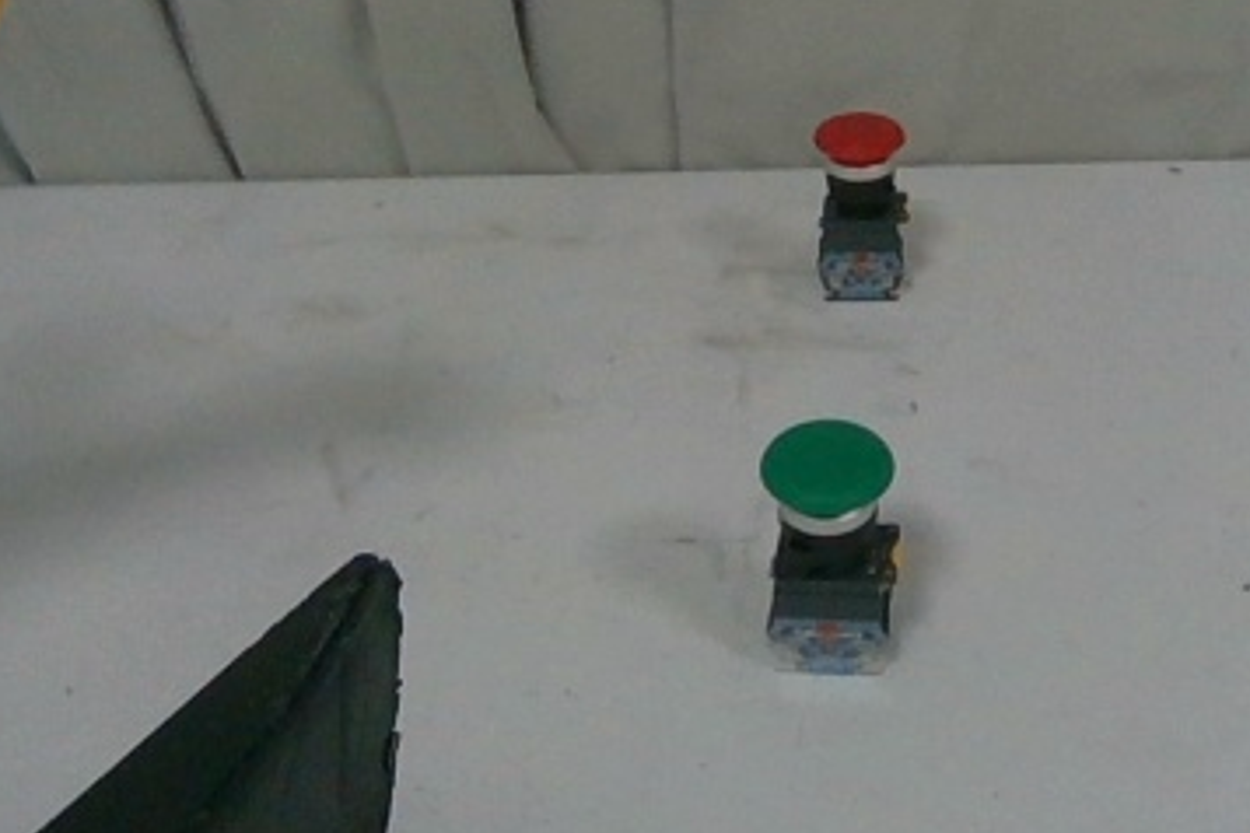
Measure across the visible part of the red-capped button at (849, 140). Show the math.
Real span ~ 3.6 cm
Edges: (817, 140), (905, 140)
Apparent span = 905 - 817 = 88 px
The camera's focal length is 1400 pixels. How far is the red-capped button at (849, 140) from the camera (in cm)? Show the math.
Distance = focal length * real span / apparent span = 1400 * 3.6 / 88 = 57.3 cm
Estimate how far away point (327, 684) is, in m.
0.09
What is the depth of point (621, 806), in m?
0.39
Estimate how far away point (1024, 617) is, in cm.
44.6
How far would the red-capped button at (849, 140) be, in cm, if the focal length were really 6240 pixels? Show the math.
Distance = focal length * real span / apparent span = 6240 * 3.6 / 88 = 255.3 cm
